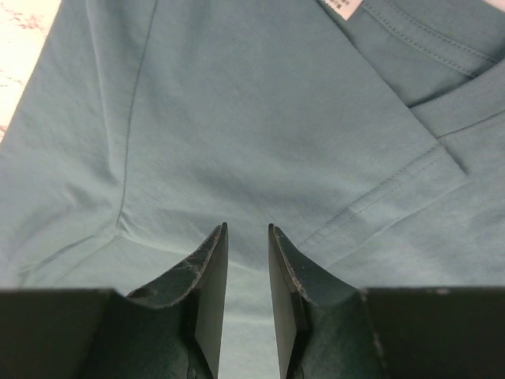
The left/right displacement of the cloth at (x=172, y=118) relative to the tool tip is 5.2 centimetres to the left.
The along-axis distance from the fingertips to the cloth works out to 9.5 centimetres.
